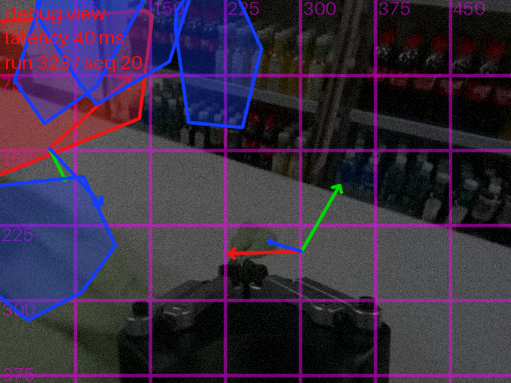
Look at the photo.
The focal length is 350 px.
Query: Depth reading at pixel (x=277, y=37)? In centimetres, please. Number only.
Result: 119
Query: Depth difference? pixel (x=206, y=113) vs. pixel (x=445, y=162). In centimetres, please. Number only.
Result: 20
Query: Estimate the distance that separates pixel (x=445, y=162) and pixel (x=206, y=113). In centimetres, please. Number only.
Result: 91
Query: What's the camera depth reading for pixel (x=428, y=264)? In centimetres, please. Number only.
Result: 43
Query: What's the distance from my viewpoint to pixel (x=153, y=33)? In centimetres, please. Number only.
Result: 135
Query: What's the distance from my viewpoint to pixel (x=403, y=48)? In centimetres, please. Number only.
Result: 108
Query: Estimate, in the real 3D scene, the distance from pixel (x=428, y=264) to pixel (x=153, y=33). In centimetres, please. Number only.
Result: 132
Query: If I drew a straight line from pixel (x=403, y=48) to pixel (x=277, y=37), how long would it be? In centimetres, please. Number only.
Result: 40
